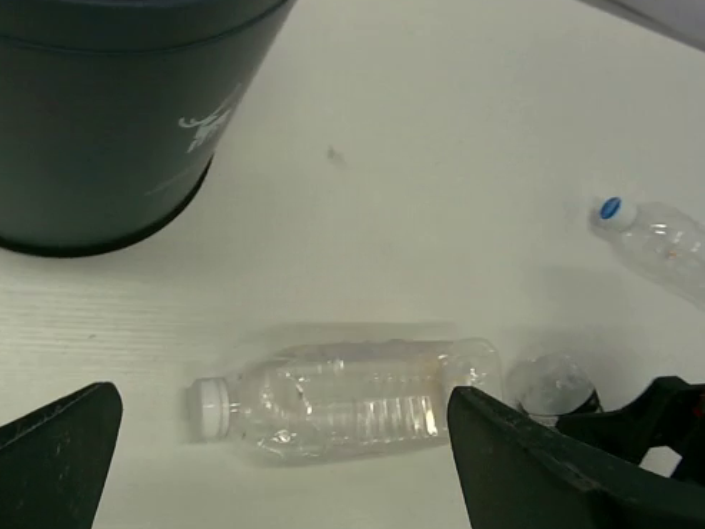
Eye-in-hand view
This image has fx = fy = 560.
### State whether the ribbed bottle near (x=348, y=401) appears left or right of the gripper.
right

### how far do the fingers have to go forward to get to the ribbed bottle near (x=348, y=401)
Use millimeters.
131

